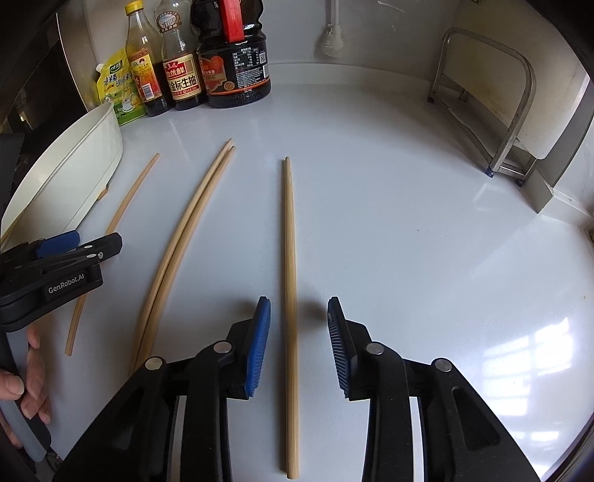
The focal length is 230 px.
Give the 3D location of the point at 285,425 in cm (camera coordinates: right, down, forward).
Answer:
(-0.7, 9.3, 9.8)

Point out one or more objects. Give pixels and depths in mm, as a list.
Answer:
- counter (408, 223): 162 mm

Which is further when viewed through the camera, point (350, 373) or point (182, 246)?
point (182, 246)

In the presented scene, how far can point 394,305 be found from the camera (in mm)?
131

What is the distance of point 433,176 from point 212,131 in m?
0.256

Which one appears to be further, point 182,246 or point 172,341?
point 182,246

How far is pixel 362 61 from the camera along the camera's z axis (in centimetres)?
27.2

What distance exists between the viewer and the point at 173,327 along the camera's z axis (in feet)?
0.411

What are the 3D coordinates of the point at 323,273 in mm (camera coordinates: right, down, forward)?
(16, 13, 143)

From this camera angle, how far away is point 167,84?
263 mm

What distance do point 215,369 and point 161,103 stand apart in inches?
16.88

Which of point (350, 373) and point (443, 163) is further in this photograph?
point (443, 163)

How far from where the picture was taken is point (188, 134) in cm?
24.2

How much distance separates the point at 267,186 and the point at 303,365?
138mm

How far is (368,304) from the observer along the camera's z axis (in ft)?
0.433

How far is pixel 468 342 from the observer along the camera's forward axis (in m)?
0.114

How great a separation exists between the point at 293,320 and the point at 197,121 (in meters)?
0.297

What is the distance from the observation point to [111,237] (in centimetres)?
14.3
